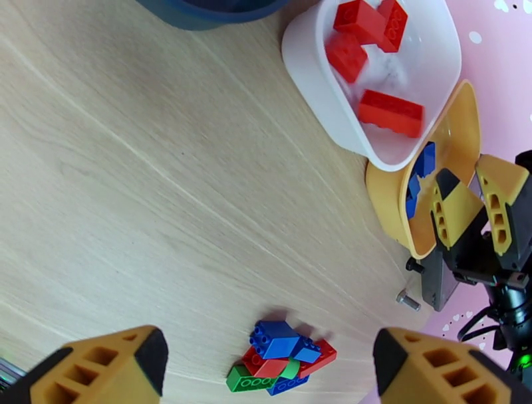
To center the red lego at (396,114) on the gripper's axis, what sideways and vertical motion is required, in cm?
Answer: Right by 11 centimetres and up by 6 centimetres.
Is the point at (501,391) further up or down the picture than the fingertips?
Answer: Down.
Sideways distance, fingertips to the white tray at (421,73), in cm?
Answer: Right by 19 centimetres.
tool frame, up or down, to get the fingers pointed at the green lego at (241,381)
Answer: Down.
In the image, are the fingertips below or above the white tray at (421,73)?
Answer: Below.
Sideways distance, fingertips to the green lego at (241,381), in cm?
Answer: Left by 3 centimetres.
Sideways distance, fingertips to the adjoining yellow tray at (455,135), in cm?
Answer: Right by 31 centimetres.
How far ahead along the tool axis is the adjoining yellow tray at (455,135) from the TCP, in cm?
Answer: 32 centimetres.
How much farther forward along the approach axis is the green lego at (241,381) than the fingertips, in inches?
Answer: 4 inches.
